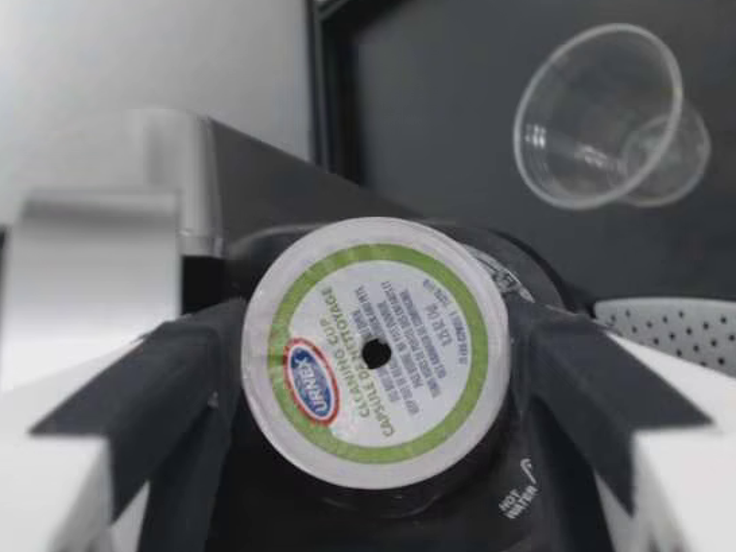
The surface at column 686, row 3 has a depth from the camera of 50.4 cm.
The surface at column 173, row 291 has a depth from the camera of 17.8 cm.
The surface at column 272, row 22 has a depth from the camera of 75.2 cm.
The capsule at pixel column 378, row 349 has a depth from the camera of 13.0 cm.
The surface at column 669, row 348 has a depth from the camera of 43.4 cm.
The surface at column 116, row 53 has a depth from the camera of 65.1 cm.
